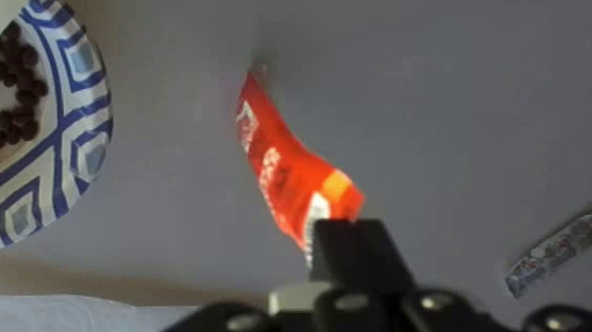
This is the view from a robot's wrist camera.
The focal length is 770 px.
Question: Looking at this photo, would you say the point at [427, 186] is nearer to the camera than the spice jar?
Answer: not in the image

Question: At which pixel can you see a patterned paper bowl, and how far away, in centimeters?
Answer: [82, 114], 35.5 cm

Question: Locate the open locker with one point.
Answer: not in the image

